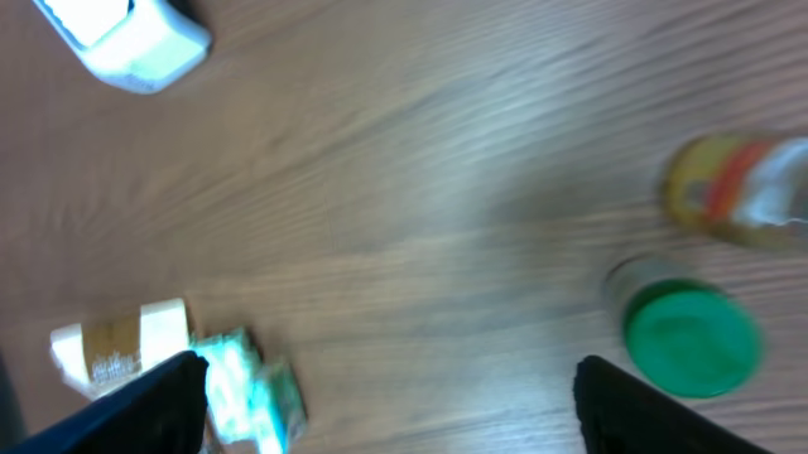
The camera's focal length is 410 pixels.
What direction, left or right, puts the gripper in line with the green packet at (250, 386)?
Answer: Left.
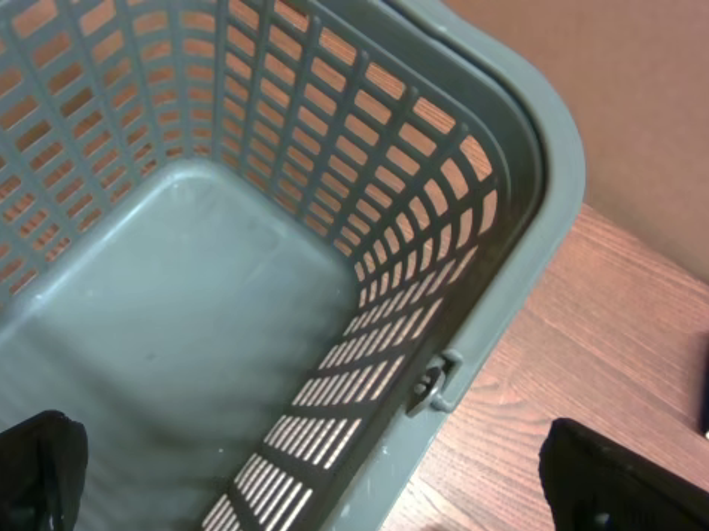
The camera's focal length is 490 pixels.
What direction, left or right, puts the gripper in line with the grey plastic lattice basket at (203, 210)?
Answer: Left.
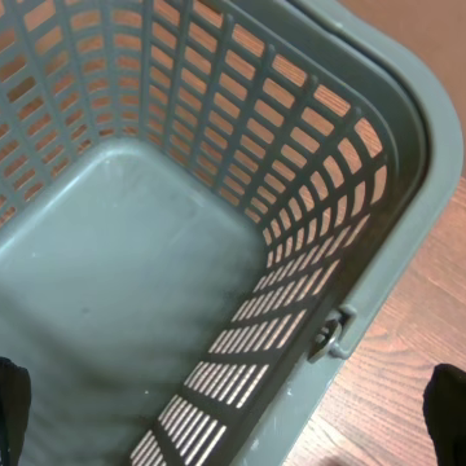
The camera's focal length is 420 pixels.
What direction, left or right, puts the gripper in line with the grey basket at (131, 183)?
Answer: Left.
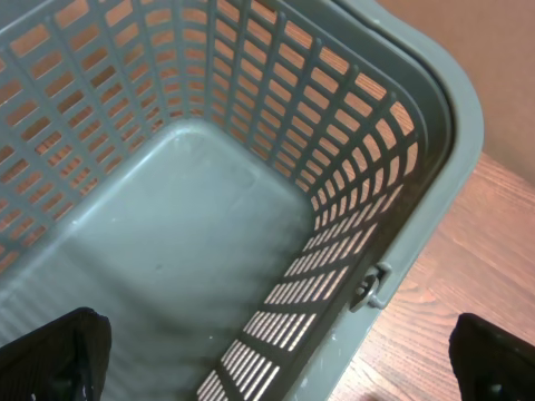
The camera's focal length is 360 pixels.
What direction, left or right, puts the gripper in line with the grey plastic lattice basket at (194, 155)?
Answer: Left.
